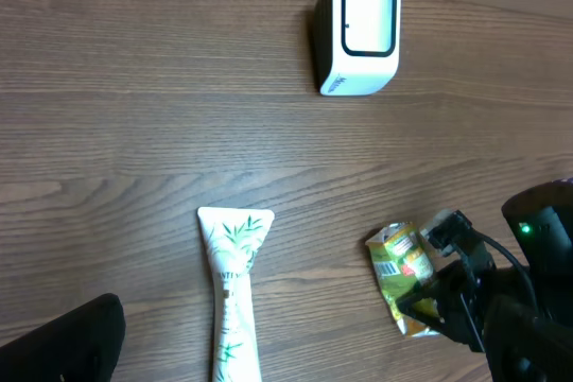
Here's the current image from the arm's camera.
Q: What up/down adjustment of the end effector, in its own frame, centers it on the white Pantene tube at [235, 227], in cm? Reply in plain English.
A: The up/down move of the end effector in its own frame that lines it up with the white Pantene tube at [235, 227] is 12.4 centimetres down.
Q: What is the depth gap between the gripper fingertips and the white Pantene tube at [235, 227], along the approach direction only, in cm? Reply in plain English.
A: In the gripper's forward direction, the gap from the tips to the white Pantene tube at [235, 227] measures 24.3 centimetres.
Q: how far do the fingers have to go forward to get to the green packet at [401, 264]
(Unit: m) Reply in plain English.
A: The along-axis distance from the fingertips to the green packet at [401, 264] works out to 0.244 metres.
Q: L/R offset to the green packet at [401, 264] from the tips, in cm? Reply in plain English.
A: To line the gripper up with the green packet at [401, 264], it needs to move 11.6 centimetres right.
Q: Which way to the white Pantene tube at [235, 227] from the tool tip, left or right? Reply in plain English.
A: In this image, the white Pantene tube at [235, 227] sits on the gripper's left.
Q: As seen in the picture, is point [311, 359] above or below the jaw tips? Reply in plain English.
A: Point [311, 359] appears below the jaw tips in the picture.
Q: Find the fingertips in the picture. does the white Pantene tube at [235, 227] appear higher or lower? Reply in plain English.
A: The white Pantene tube at [235, 227] is higher in the picture.
